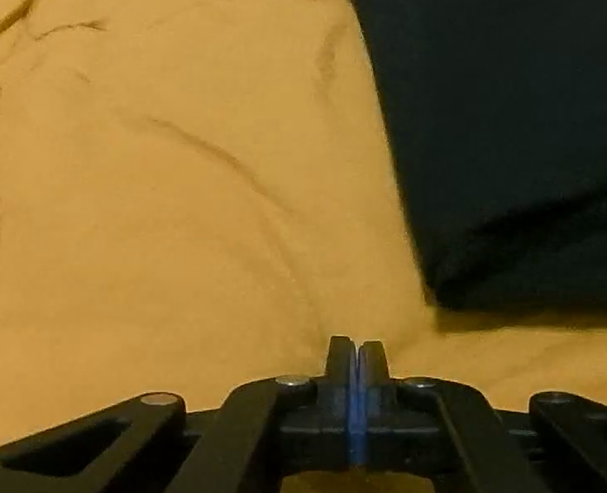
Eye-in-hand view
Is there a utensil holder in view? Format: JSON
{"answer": false}
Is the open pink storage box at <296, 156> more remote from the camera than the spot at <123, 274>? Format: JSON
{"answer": null}
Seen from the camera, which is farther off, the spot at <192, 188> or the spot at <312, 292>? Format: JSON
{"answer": "spot at <192, 188>"}
